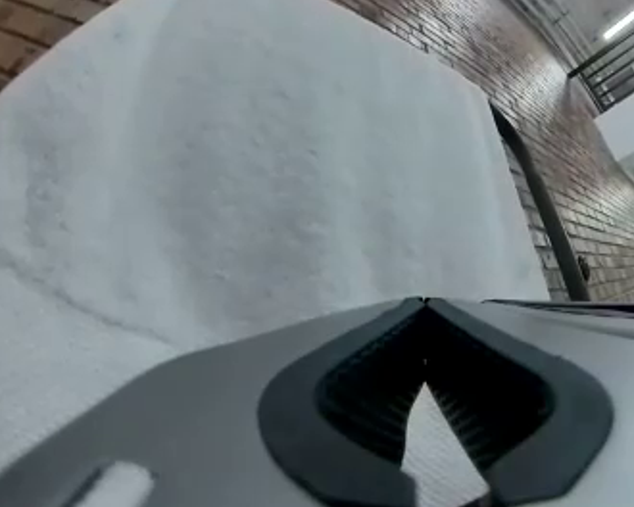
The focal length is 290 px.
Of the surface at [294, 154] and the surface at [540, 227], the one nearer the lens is the surface at [294, 154].
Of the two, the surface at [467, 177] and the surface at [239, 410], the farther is the surface at [467, 177].
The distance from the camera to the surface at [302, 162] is 18.9 cm.
